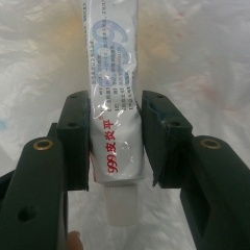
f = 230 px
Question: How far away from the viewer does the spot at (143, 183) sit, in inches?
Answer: 5 inches

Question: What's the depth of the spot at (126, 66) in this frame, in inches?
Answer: 4 inches

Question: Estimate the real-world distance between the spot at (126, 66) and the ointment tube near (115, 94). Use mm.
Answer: 13 millimetres

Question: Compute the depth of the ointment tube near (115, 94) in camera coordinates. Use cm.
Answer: 9 centimetres

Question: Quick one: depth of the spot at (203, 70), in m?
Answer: 0.18 metres

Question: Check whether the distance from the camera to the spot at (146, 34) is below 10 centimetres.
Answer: No

